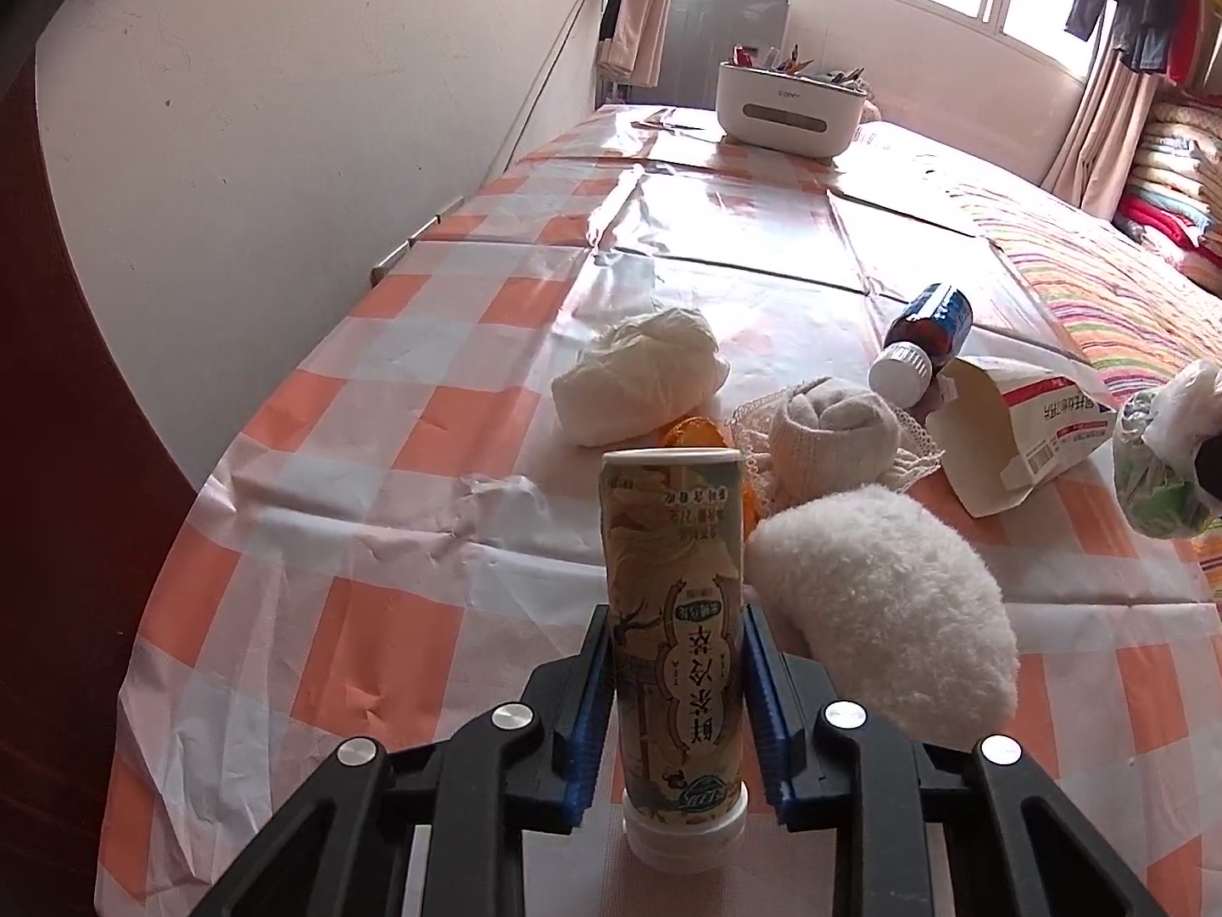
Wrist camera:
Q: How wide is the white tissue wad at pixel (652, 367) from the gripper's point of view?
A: 4.8 cm.
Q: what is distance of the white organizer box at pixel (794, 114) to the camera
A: 54.4 cm.
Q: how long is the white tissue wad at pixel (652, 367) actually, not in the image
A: 7.4 cm.
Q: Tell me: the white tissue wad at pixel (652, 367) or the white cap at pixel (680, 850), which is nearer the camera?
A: The white cap.
